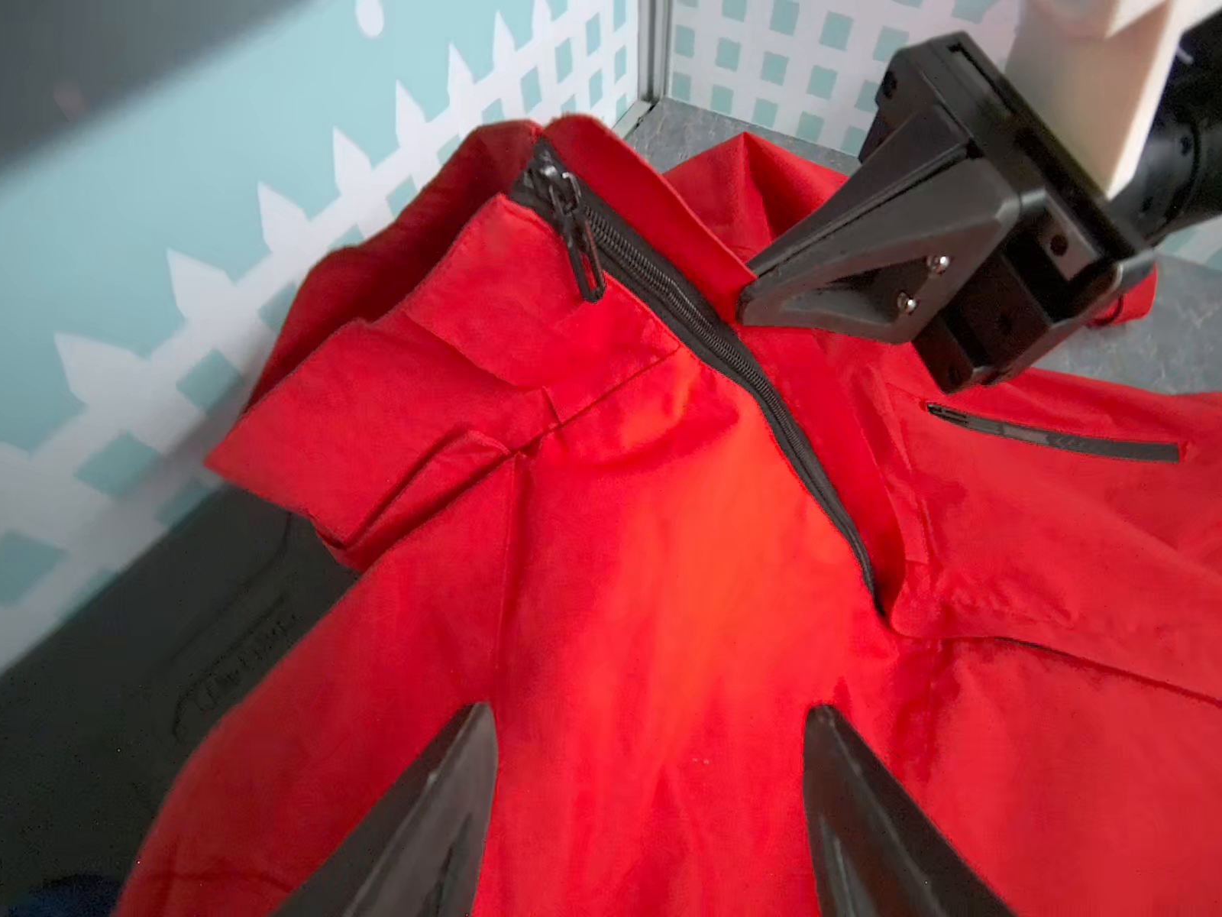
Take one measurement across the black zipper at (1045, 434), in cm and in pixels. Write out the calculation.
Physical span ≈ 18.5 cm
Endpoints: (934, 416), (1180, 457)
Span in the image = √((1180 - 934)² + (457 - 416)²) = 249 px
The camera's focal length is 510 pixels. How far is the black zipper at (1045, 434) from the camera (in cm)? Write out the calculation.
Depth = focal length × physical span / span in the image = 510 × 18.5 / 249 = 37.9 cm
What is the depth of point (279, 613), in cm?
26.8
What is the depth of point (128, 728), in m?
0.24
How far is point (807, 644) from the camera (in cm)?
28.1
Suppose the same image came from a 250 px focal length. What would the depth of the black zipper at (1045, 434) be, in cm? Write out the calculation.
Depth = focal length × physical span / span in the image = 250 × 18.5 / 249 = 18.6 cm
